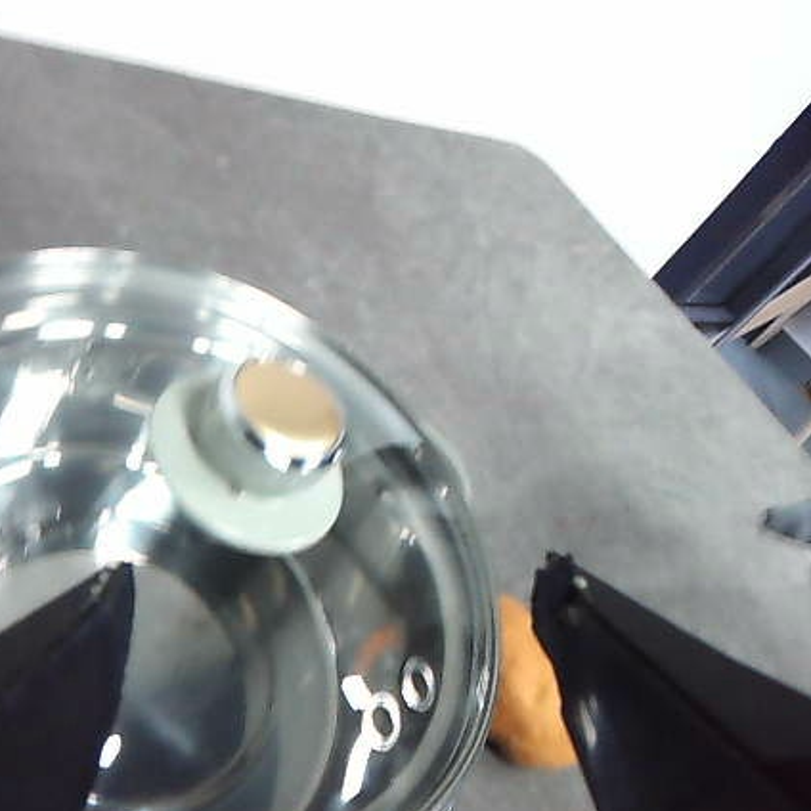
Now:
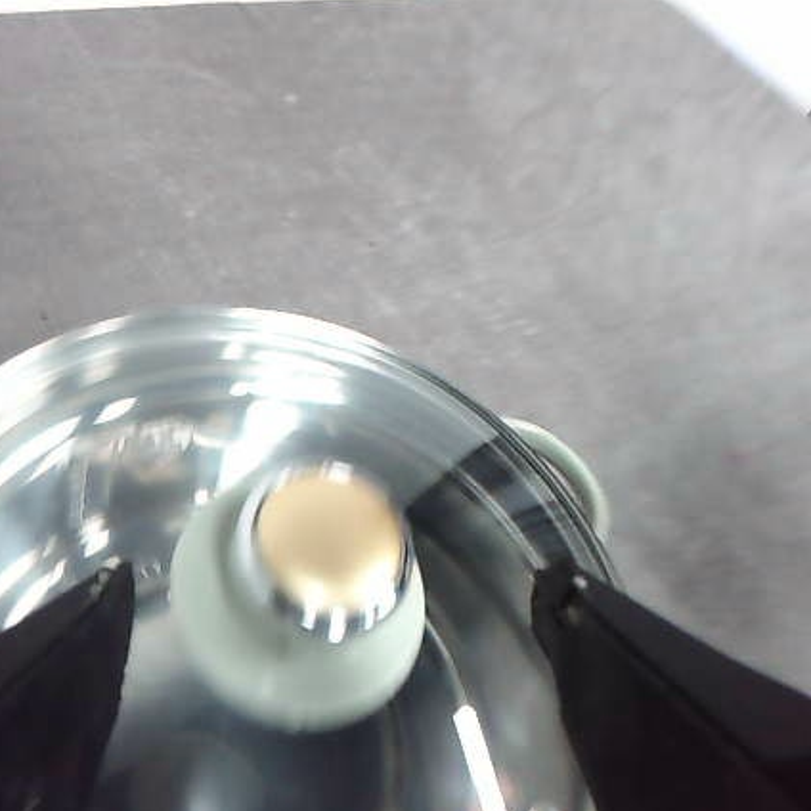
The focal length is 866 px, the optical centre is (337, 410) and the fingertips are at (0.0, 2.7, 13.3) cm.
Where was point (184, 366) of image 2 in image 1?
[158, 313]
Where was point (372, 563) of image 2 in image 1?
[316, 428]
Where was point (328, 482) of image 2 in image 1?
[289, 371]
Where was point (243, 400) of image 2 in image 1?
[203, 357]
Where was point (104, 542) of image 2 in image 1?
[58, 459]
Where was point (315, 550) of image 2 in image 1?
[276, 409]
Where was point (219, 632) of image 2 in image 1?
[182, 472]
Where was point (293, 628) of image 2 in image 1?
[251, 462]
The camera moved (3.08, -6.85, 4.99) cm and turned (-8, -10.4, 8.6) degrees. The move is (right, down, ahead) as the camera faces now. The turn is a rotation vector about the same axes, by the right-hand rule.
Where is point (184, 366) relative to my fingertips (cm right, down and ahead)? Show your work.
Match in image 1: (158, 313)
Lens distortion: small
Corrected for the turn = (158, 313) rotated by (8, 10.4, -8.6) degrees = (294, 208)
Disparity in y = 208 - 366 = -158 px
Pixels from centre = 208 - 410 = -202 px
Depth = (focal length * move down - pixels from centre * move ahead) / disparity = (866 * (-6.85) - (-202) * 4.99) / (-158) = (-5932.1 - (-1007.98)) / (-158) = -4924.12 / (-158) = 31.2 cm
Right of the camera = (x - centre x) * depth / focal length = (184 - 337) * 31.2 / 866 = -5.5 cm
Down from the camera = (y - centre y) * depth / focal length = (366 - 410) * 31.2 / 866 = -1.6 cm
Offset = (right, down, depth) - fingertips = (-5.5, -1.6, 31.2) - (0.0, 2.7, 13.3) = (-5.5, -4.3, 17.9) cm
Would the fingertips close on that exact spot? no
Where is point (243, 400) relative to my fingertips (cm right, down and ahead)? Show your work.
Match in image 1: (203, 357)
Lens distortion: small
Corrected for the turn = (203, 357) rotated by (8, 10.4, -8.6) degrees = (344, 244)
Disparity in y = 244 - 400 = -156 px
Pixels from centre = 244 - 410 = -166 px
Depth = (focal length * move down - pixels from centre * move ahead) / disparity = (866 * (-6.85) - (-166) * 4.99) / (-156) = (-5932.1 - (-828.34)) / (-156) = -5103.76 / (-156) = 32.7 cm
Right of the camera = (x - centre x) * depth / focal length = (243 - 337) * 32.7 / 866 = -3.5 cm
Down from the camera = (y - centre y) * depth / focal length = (400 - 410) * 32.7 / 866 = -0.4 cm
Offset = (right, down, depth) - fingertips = (-3.5, -0.4, 32.7) - (0.0, 2.7, 13.3) = (-3.5, -3.1, 19.4) cm
Would the fingertips close on that exact spot? no
